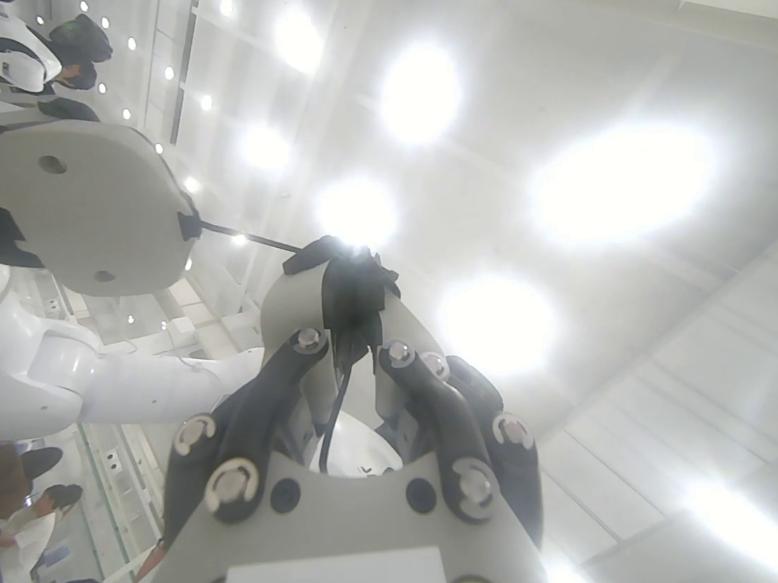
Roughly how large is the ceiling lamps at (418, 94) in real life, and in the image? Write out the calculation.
Physical span: about 105.1 cm
Opposite edges: (392, 66), (447, 126)
Span in the image = sqrt((447 - 392)^2 + (126 - 66)^2) = 81 px
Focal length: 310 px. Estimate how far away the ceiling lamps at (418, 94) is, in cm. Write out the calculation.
Depth = focal length * physical span / span in the image = 310 * 105.1 / 81 = 402.2 cm
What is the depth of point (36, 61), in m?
1.329
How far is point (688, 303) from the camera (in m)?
3.565
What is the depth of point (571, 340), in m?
4.096
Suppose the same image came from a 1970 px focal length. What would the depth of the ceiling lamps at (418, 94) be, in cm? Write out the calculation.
Depth = focal length * physical span / span in the image = 1970 * 105.1 / 81 = 2556.1 cm
